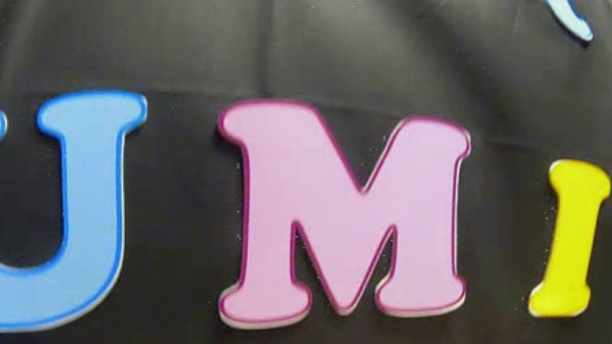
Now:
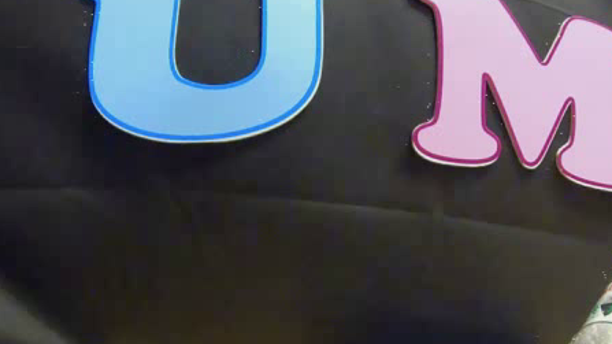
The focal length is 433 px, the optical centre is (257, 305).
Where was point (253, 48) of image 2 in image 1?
[57, 224]
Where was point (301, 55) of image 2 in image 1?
[103, 230]
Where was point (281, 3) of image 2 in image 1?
[80, 166]
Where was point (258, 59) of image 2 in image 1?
[61, 237]
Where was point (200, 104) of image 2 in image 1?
[15, 290]
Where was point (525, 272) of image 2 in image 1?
out of view
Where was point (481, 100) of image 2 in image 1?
[290, 251]
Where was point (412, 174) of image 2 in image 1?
[225, 338]
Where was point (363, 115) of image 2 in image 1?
[175, 278]
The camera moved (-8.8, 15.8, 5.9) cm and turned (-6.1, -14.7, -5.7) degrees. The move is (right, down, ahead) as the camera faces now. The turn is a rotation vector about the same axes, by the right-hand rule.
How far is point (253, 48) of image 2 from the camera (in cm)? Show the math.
In image 1: (57, 224)
Lens distortion: too large to triangulate
Estimated depth ≈ 41.3 cm
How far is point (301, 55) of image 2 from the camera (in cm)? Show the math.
In image 1: (103, 230)
Lens distortion: too large to triangulate
Estimated depth ≈ 41.5 cm
